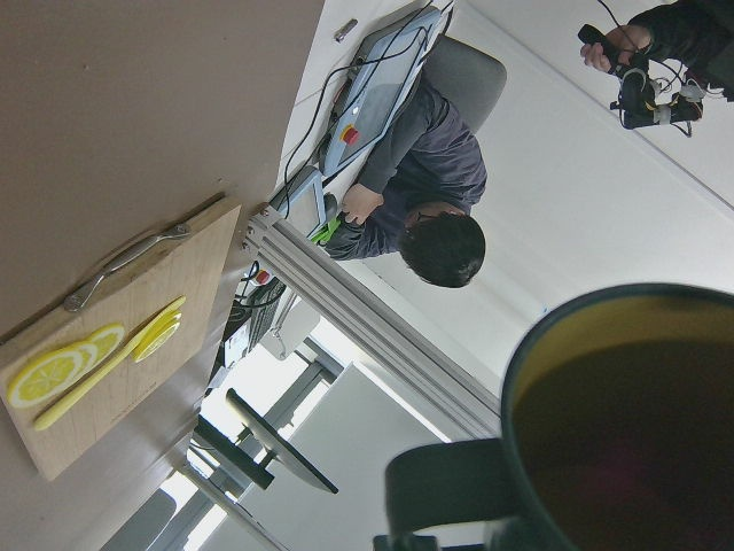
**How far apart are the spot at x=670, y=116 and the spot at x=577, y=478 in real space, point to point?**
about 946 mm

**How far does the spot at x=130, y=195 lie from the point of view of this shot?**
about 372 mm

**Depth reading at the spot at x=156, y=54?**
about 296 mm

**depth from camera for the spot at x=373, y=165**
about 1338 mm

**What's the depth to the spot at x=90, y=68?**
about 264 mm

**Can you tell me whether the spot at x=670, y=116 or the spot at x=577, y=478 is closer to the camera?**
the spot at x=577, y=478

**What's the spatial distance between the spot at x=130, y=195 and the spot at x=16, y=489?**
about 419 mm

